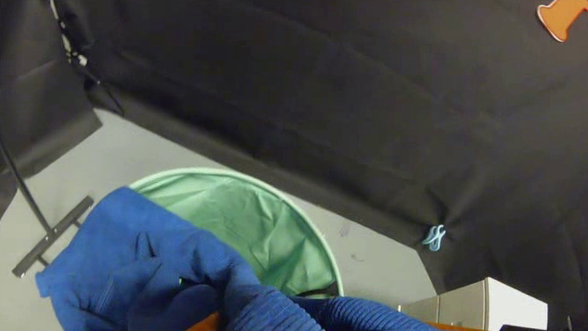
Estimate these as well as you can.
Q: Report the depth value at pixel (13, 67). Use mm. Number only.
A: 441
Q: Along the viewing direction, how far away is pixel (480, 151), in mm? Number only.
A: 784
Q: Can you estimate how far pixel (480, 151) is from pixel (90, 75), in mm? Number only.
A: 1211
Q: Depth reading at pixel (22, 212), in mm? Number only.
A: 532
Q: Quick one: pixel (444, 16) or pixel (90, 75), which is farther out from the camera?
A: pixel (90, 75)
Q: what depth is pixel (254, 121) at
Use mm. Number only.
A: 822
